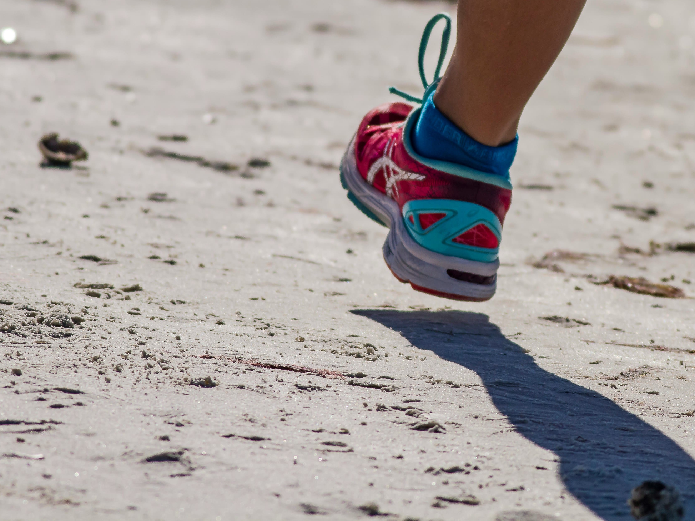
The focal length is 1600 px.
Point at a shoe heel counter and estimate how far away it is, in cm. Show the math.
Location: (454, 228)
Opposite edges: (401, 212), (501, 241)
Apparent size = √((501 - 401)² + (241 - 212)²) = 104 px
Physical size ≈ 8.4 cm
Distance = focal length · physical size / apparent size = 1600 · 8.4 / 104 = 129.2 cm
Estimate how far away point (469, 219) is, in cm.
129.1
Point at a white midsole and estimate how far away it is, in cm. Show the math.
Location: (413, 251)
Opposite edges: (342, 174), (482, 299)
Apparent size = √((482 - 342)² + (299 - 174)²) = 188 px
Physical size ≈ 15.2 cm
Distance = focal length · physical size / apparent size = 1600 · 15.2 / 188 = 129.4 cm
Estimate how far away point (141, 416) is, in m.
1.02
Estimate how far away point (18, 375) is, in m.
1.05
